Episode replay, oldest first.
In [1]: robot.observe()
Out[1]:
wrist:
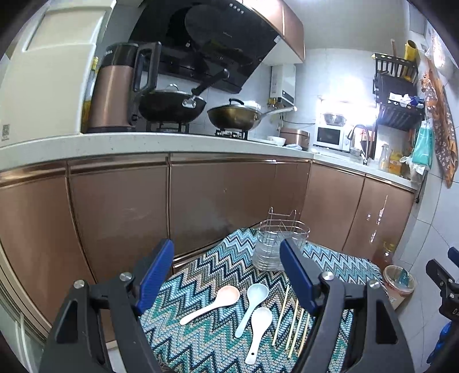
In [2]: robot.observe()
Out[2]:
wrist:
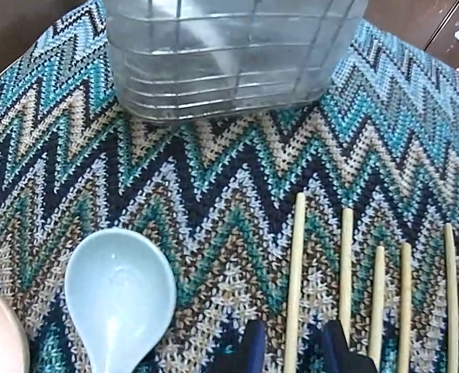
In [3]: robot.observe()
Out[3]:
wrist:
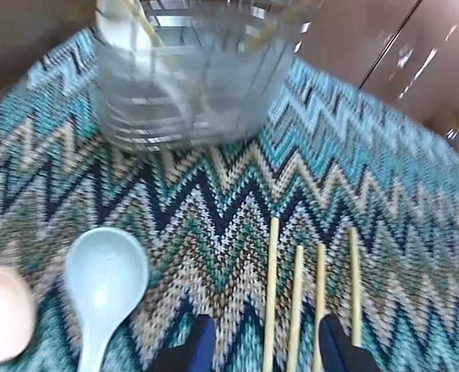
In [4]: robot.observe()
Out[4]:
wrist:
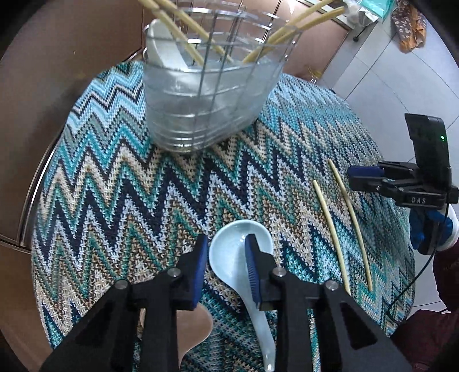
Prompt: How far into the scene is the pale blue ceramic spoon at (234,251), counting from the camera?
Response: ~13.6 cm.

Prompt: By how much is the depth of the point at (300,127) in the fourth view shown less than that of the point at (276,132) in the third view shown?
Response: 4.2 cm.

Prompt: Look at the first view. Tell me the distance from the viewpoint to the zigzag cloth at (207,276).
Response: ~42.0 cm.

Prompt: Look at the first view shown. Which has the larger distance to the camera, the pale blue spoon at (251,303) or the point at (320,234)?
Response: The point at (320,234).

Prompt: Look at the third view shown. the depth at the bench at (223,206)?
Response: ~21.8 cm.

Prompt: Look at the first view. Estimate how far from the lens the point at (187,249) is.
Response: ~56.1 cm.

